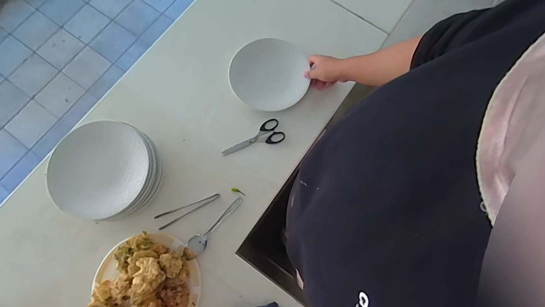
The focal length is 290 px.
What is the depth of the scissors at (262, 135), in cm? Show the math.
Edge pixels: (221, 153), (278, 125)
Physical size parallel to the image plane ≈ 15.8 cm
Apparent size = √((278 - 221)² + (153 - 125)²) = 64 px
Distance = focal length · physical size / apparent size = 290 · 15.8 / 64 = 71.6 cm
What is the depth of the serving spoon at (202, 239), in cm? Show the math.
Edge pixels: (242, 198), (184, 257)
Physical size parallel to the image plane ≈ 18.6 cm
Apparent size = √((242 - 184)² + (257 - 198)²) = 83 px
Distance = focal length · physical size / apparent size = 290 · 18.6 / 83 = 65.0 cm
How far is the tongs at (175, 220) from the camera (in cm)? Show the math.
Edge pixels: (158, 228), (219, 194)
Physical size parallel to the image plane ≈ 16.2 cm
Apparent size = √((219 - 158)² + (228 - 194)²) = 70 px
Distance = focal length · physical size / apparent size = 290 · 16.2 / 70 = 67.1 cm
